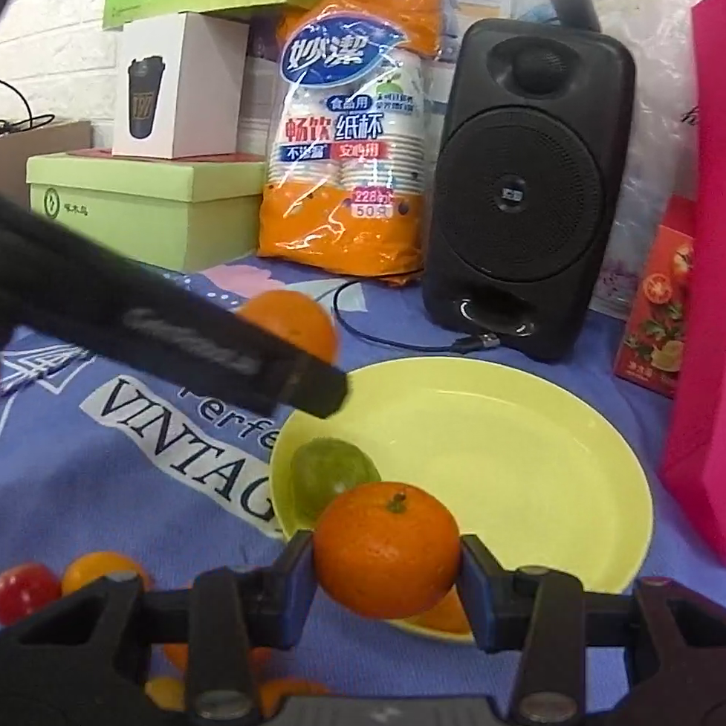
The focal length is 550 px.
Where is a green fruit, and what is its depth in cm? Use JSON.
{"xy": [326, 468], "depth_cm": 23.0}
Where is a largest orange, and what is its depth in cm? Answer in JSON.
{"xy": [384, 542], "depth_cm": 11.9}
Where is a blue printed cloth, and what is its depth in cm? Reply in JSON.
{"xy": [50, 478], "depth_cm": 24.0}
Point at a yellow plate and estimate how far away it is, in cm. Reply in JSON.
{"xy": [528, 468], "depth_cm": 28.3}
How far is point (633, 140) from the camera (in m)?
0.39
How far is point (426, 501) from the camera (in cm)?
12.9
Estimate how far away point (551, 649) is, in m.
0.07
